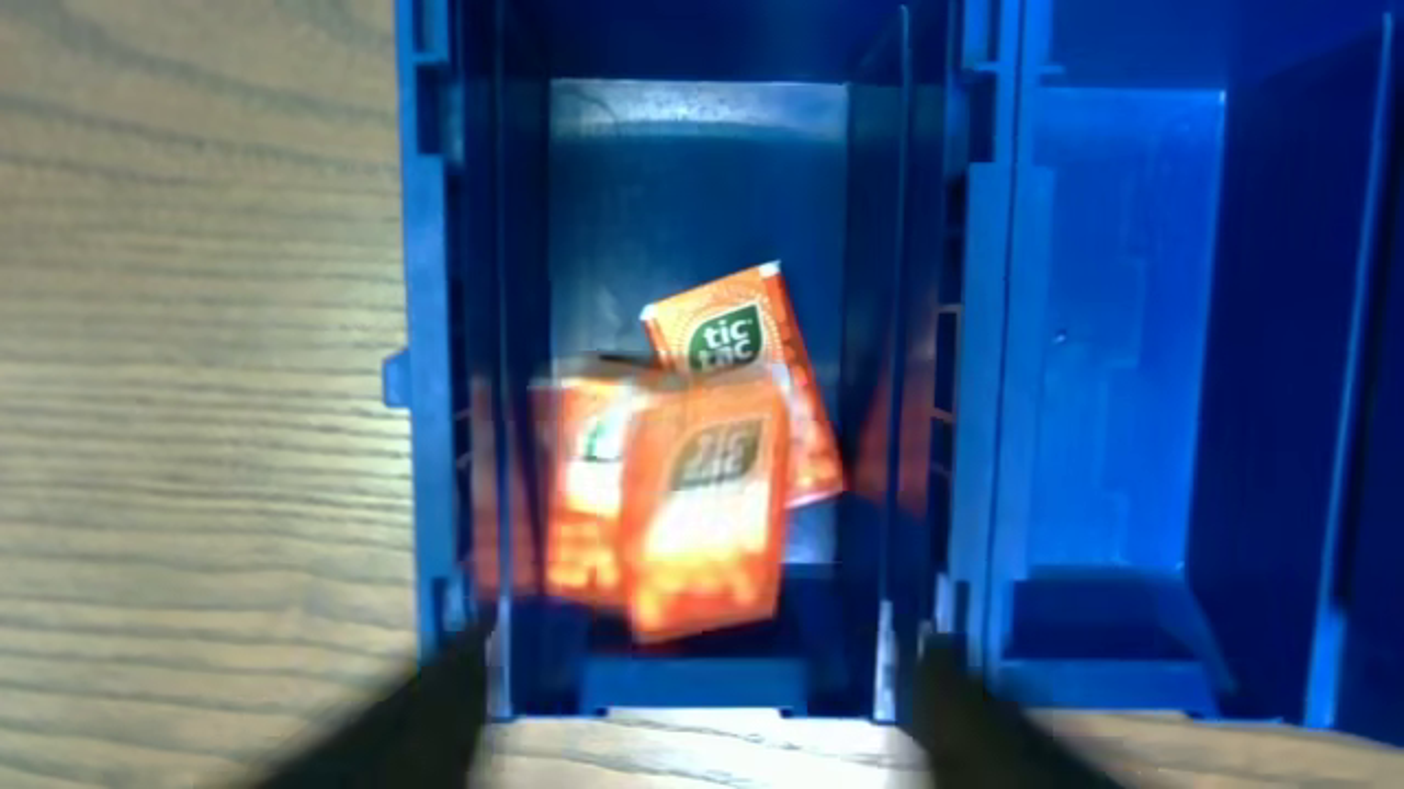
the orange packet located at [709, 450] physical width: 1.4 inches
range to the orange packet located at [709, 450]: 6.0 inches
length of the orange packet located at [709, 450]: 2.2 inches
